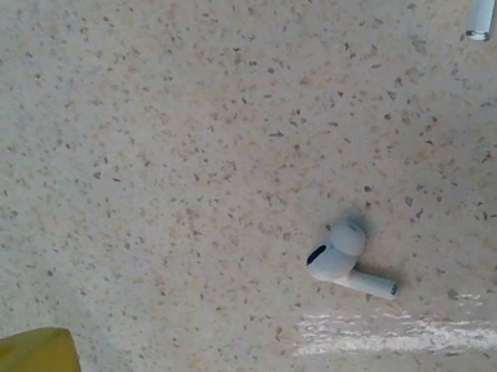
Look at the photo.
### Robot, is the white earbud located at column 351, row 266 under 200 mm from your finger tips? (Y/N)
Y

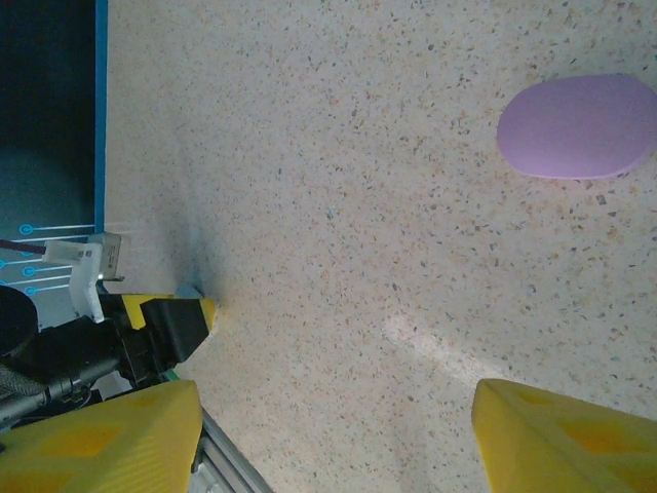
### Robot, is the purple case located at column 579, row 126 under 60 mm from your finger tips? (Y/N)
N

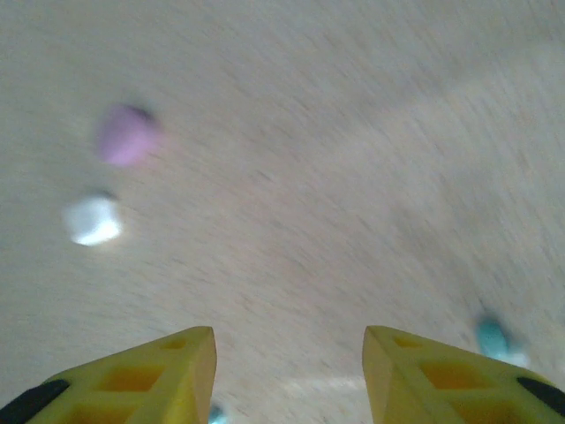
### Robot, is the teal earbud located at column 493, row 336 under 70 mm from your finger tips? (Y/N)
N

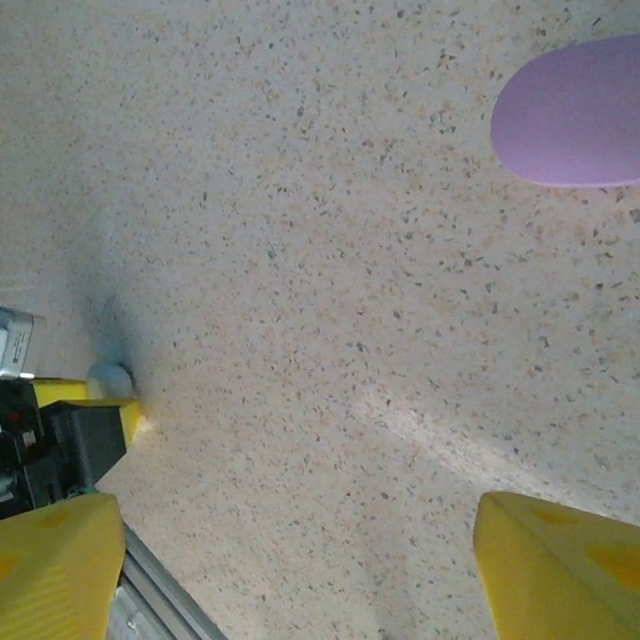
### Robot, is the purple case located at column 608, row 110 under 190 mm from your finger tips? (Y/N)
Y

